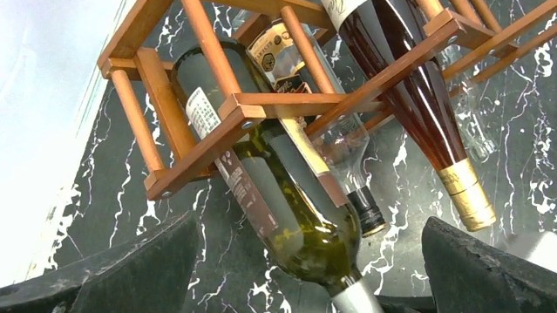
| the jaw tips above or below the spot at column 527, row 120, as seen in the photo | Below. |
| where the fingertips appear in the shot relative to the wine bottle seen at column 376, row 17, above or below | Below. |
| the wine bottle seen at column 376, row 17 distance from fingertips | 23.7 cm. |
